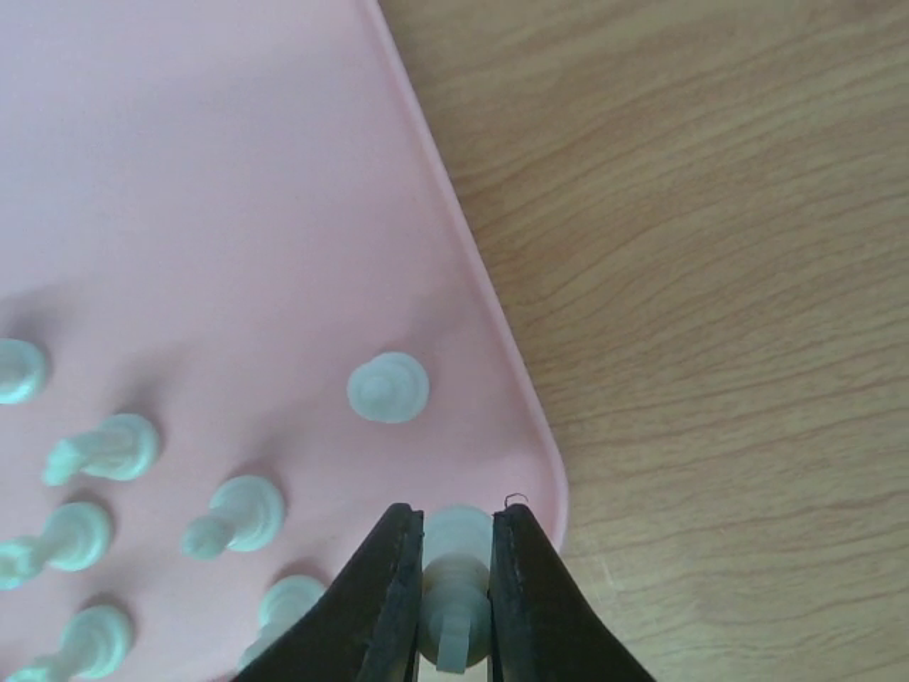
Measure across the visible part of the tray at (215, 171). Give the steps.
Actual span ≈ 13.5 cm
Opposite edges: (31, 341), (513, 341)
Span in pixels = 513 - 31 = 482 px
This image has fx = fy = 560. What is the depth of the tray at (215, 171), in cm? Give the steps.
Depth = focal length × actual span / span in pixels = 560 × 13.5 / 482 = 15.7 cm
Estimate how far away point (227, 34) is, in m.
0.16
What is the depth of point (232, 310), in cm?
15.6
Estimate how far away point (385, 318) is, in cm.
15.5
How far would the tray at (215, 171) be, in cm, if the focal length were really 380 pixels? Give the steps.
Depth = focal length × actual span / span in pixels = 380 × 13.5 / 482 = 10.6 cm
